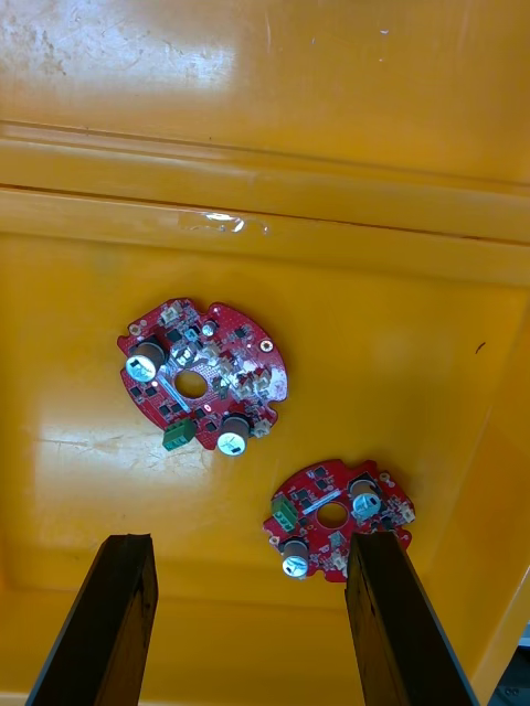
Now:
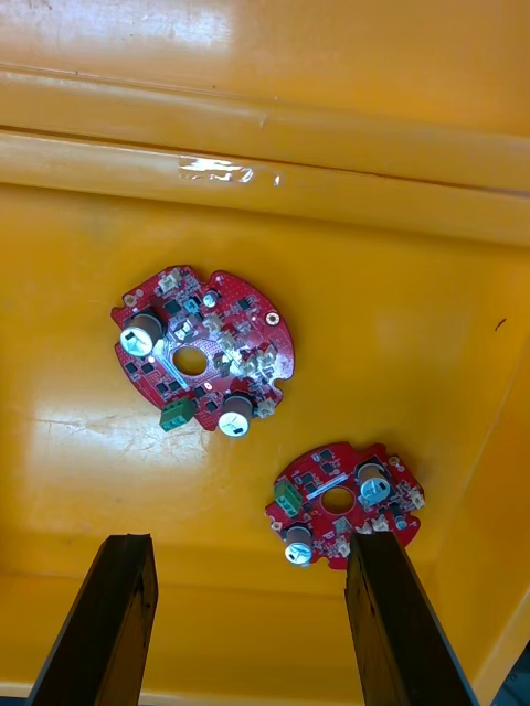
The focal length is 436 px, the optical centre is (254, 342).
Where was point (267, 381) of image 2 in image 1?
[263, 402]
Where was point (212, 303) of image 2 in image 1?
[210, 332]
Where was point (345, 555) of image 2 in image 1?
[340, 568]
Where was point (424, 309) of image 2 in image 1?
[408, 335]
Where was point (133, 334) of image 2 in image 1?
[137, 362]
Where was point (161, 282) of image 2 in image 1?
[163, 314]
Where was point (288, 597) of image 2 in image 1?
[287, 610]
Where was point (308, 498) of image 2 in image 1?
[304, 513]
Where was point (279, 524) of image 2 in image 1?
[277, 538]
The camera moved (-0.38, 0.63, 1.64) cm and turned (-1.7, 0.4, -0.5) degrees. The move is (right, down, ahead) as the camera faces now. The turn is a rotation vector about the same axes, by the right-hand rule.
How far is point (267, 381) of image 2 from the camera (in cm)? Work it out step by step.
Match in image 1: (263, 402)
Lens distortion: small
Without the rotation = (263, 402) rotated by (1.7, -0.4, 0.5) degrees = (259, 389)
Disparity in x = 259 - 267 = -8 px, too small to triangulate
Depth by eye ≈ 22.2 cm
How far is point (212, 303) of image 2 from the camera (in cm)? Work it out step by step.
Match in image 1: (210, 332)
Lens distortion: small
Without the rotation = (210, 332) rotated by (1.7, -0.4, 0.5) degrees = (207, 319)
Disparity in y = 319 - 303 = 16 px
Pixels from centre = 319 - 342 = -23 px
Depth = (focal length * move down - pixels from centre * move ahead) / disparity = (436 * 0.63 - (-23) * 1.64) / 16 = (274.68 - (-37.72)) / 16 = 312.4 / 16 = 19.5 cm
